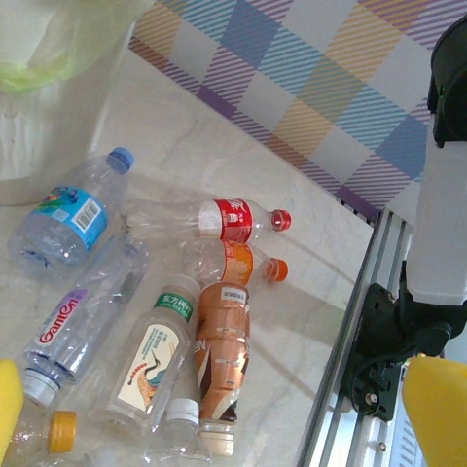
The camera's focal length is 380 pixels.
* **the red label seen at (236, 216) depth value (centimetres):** 48
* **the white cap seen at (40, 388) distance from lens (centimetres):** 30
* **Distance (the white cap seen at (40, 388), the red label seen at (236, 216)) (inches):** 11
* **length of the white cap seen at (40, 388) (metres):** 0.03
